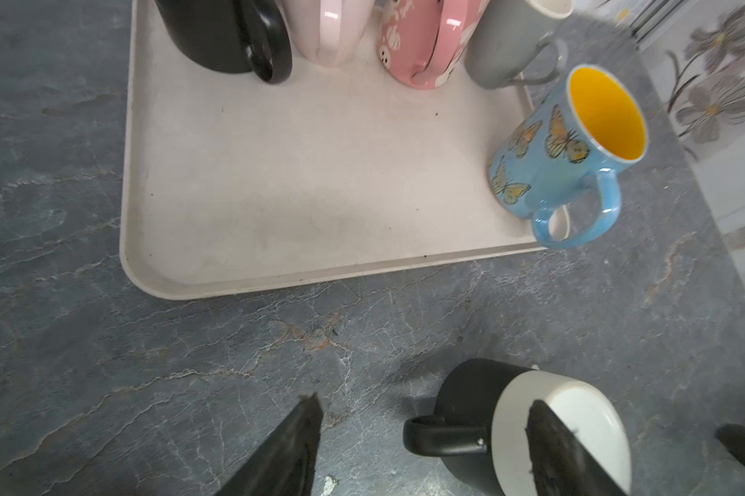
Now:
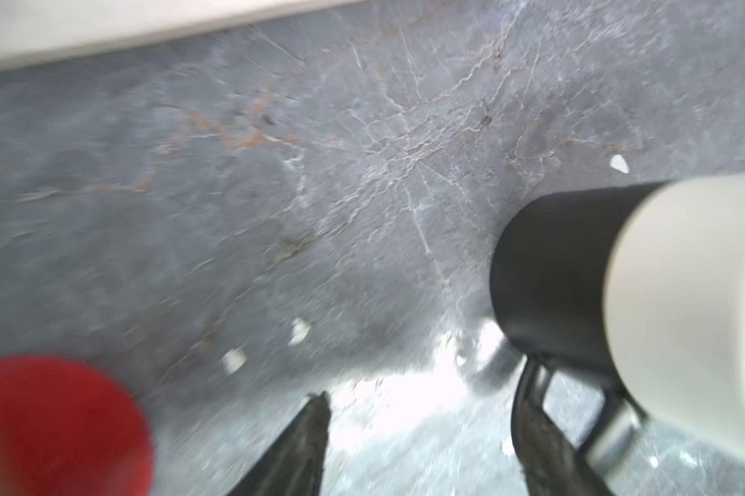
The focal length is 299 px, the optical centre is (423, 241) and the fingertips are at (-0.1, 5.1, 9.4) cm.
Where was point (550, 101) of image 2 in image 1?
[496, 329]
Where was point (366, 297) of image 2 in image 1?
[376, 460]
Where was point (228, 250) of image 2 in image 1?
[292, 420]
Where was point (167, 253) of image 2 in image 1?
[253, 420]
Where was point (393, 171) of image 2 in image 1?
[403, 369]
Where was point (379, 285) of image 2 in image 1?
[386, 451]
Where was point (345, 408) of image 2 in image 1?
out of view
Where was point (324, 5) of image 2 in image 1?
[378, 272]
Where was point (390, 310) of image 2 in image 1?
[391, 471]
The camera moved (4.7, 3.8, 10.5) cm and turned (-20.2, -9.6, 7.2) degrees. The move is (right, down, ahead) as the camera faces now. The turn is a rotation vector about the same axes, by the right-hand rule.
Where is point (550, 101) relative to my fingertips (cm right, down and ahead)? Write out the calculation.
In image 1: (496, 329)
Lens distortion: small, but non-square pixels can throw off triangulation
Depth by eye ≈ 16.3 cm
Right of the camera ≈ 6.9 cm
Down from the camera ≈ -7.2 cm
From the fingertips = (right, down, depth) − fingertips = (6.9, -7.2, 16.3) − (-0.1, 5.1, 9.4) = (7.0, -12.3, 6.9) cm
Between the fingers? no
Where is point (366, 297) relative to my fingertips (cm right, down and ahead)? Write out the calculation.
In image 1: (376, 460)
Lens distortion: small
With the camera's turn undone = (376, 460) rotated by (20.2, 9.6, -7.2) degrees = (447, 327)
Parallax in x = 447 − 366 = 81 px
Pixels from centre = 447 − 423 = 24 px
Depth = (focal length × move right − pixels from centre × move ahead) / parallax = (299 × 4.7 − 24 × 10.5) / 81 = (1405.3 − 252) / 81 = 1153.3 / 81 = 14.2 cm
Right of the camera ≈ -2.8 cm
Down from the camera ≈ 2.5 cm
From the fingertips = (right, down, depth) − fingertips = (-2.8, 2.5, 14.2) − (-0.1, 5.1, 9.4) = (-2.7, -2.6, 4.8) cm
Between the fingers? no
